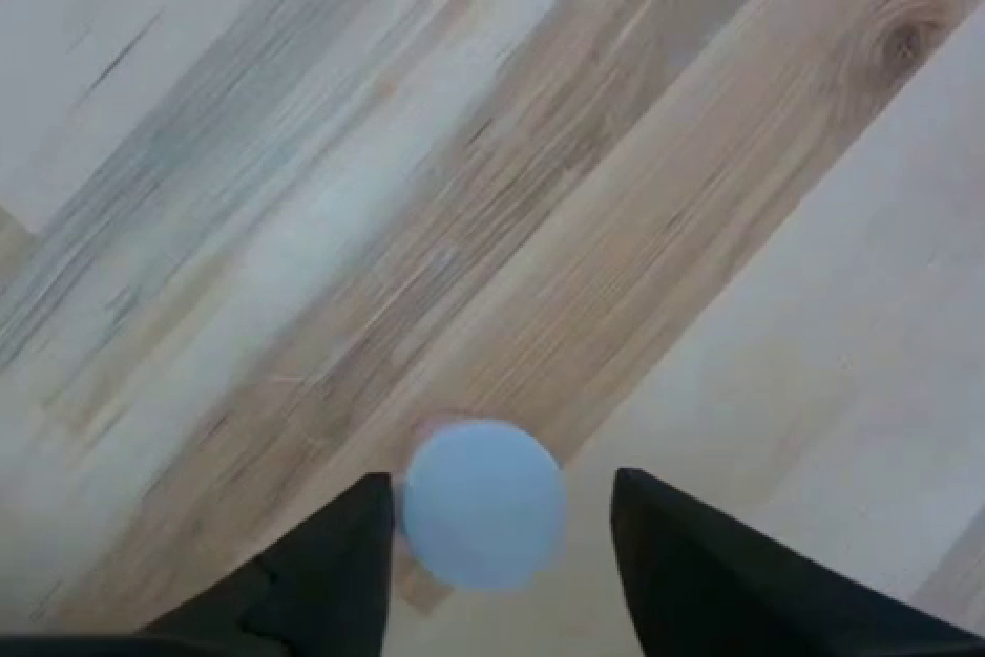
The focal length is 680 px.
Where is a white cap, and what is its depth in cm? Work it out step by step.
Position in the image: (481, 506)
Opposite edges: (483, 420), (483, 588)
Apparent span = 588 − 420 = 168 px
Actual span ≈ 2.5 cm
Distance = focal length × actual span / apparent span = 680 × 2.5 / 168 = 10.1 cm
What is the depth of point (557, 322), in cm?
16.3
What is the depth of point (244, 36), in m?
0.16
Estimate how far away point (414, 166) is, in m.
0.16
